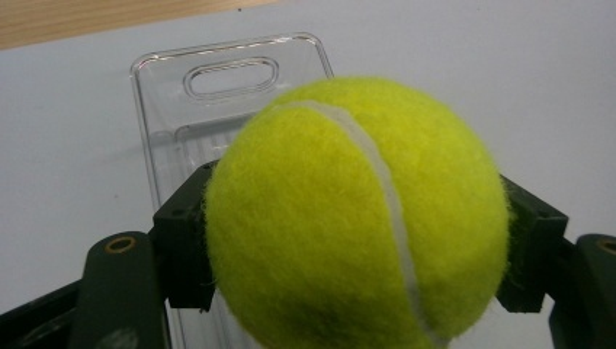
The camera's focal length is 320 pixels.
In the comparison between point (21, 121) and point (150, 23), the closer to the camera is point (21, 121).
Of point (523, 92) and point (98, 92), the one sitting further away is point (523, 92).
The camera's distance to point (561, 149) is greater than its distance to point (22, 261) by 78 millimeters.
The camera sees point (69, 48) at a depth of 244 millimeters.
